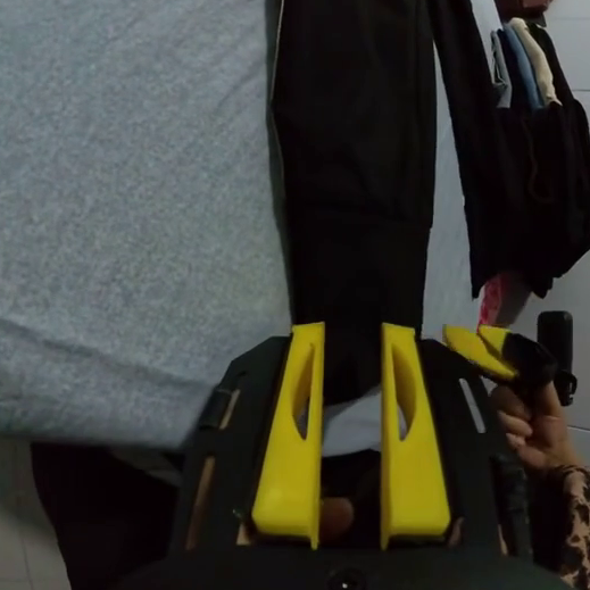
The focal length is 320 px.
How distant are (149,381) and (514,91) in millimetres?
995

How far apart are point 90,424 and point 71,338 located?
0.050m

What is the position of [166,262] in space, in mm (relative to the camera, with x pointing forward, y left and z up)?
(187, 77, 21)

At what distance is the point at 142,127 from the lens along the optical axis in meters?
0.166

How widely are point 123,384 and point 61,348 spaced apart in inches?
1.62

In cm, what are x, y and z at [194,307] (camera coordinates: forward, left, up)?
(20.2, 6.4, -0.7)

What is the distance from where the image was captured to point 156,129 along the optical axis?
0.172 m

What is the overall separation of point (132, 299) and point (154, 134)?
0.315 feet

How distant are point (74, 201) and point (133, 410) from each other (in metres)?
0.120

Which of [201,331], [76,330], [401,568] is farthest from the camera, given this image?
[201,331]

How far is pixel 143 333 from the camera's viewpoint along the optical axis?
0.178 meters

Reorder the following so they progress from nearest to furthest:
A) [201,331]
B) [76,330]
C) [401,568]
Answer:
1. [401,568]
2. [76,330]
3. [201,331]

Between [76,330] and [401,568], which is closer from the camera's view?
[401,568]

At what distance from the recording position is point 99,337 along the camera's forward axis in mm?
159

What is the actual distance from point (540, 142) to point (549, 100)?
0.154 m

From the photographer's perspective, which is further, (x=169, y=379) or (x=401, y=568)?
(x=169, y=379)

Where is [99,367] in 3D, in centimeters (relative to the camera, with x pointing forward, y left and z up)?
(15.9, 11.0, -3.6)

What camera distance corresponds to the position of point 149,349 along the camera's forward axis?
180mm

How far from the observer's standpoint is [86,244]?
0.152 m

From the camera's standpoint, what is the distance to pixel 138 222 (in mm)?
172

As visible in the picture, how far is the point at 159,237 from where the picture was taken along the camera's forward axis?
7.19 inches

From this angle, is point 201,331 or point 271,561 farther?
point 201,331

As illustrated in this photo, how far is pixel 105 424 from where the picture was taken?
160 mm
